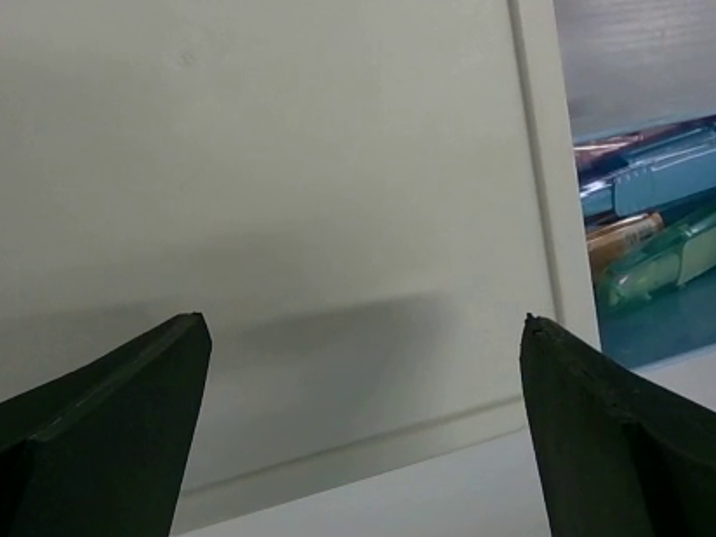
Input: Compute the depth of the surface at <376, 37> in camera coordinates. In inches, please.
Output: Estimated at 6.3 in.
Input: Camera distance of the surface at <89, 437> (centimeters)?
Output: I'd estimate 9.7 cm.
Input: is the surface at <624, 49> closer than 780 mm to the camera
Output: yes
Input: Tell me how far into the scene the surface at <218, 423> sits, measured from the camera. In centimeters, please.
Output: Somewhere near 17.5 cm.
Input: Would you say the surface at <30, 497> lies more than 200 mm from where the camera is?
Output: no
